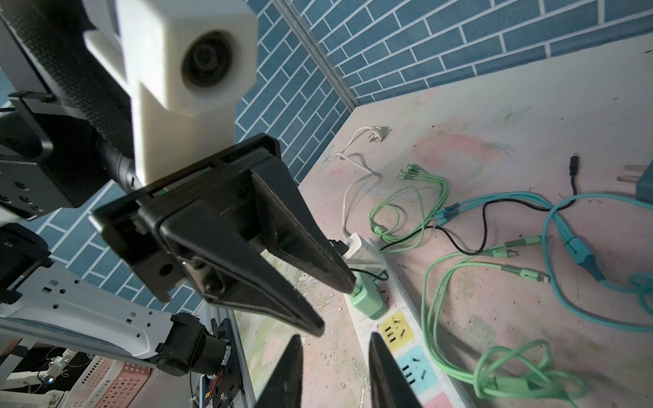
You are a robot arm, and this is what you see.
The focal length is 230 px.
Ranking point 507,99 and point 471,256 by distance from the camera, which comes out farther?
The farther one is point 507,99.
Ranking point 236,201 and point 88,138 by distance from the camera, which comes out farther?
The farther one is point 88,138.
Ranking point 299,210 and point 376,147 by distance from the camera, which comes out farther?
The farther one is point 376,147.
In this picture, how far from the camera is point 576,372? Roughly is fine.
18 centimeters or so.
So how far is point 299,210 from point 88,138? Roughly is fine.
About 14 centimeters, straight-line.
